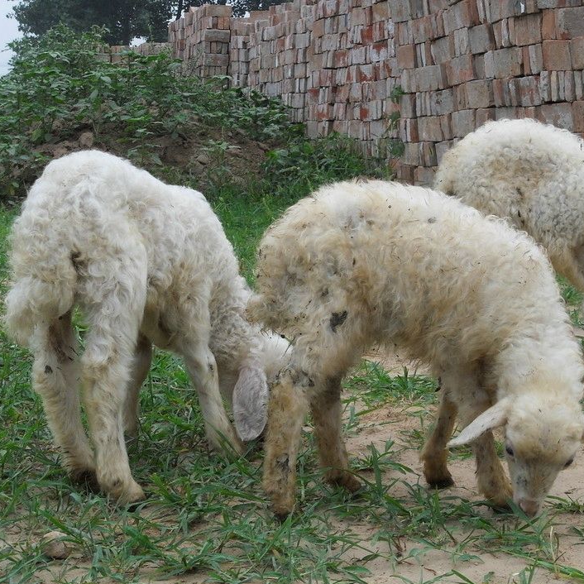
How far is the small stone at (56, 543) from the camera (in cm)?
357.2
